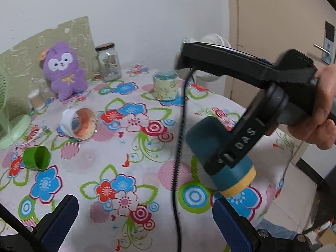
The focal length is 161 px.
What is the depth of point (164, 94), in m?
0.393
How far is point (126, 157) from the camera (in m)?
0.299
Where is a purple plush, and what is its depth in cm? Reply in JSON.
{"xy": [63, 70], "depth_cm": 46.3}
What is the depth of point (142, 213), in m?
0.223
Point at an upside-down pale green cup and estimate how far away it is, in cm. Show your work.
Location: (165, 85)
Opposite edges: (153, 86), (178, 85)
Size in pixels = sqrt((178 - 153)**2 + (86 - 85)**2) = 25 px
Physical size ~ 6.2 cm
Distance from the camera = focal length * physical size / size in pixels = 161 * 6.2 / 25 = 39.9 cm
